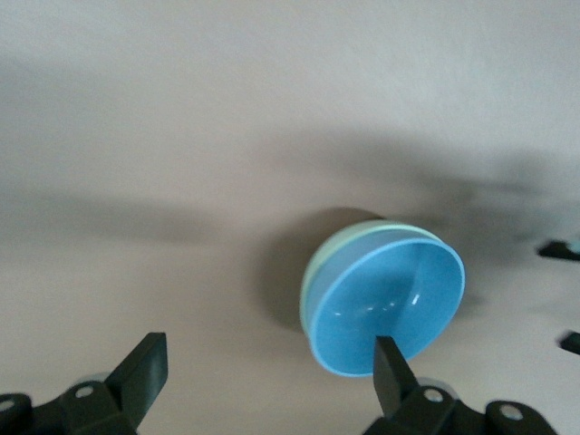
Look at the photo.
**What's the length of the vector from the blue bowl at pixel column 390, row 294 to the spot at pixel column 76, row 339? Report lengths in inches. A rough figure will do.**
11 in

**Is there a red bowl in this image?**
No

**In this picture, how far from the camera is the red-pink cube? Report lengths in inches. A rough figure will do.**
I can't see the red-pink cube here.

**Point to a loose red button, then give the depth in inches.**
I can't spot any loose red button.

